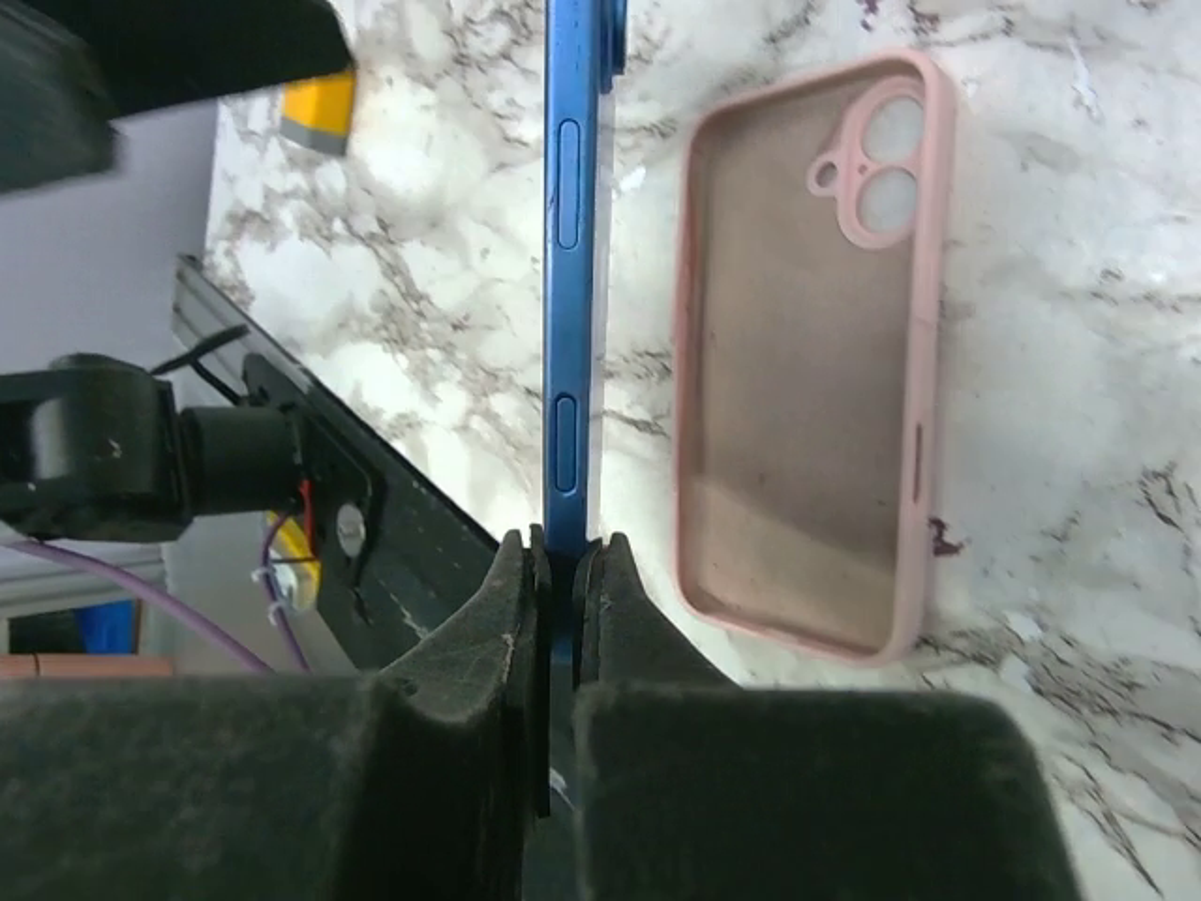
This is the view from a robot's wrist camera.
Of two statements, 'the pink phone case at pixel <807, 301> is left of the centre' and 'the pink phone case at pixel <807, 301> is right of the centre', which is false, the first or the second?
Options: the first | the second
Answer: the first
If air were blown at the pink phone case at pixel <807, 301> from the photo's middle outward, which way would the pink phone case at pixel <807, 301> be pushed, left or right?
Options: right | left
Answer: right
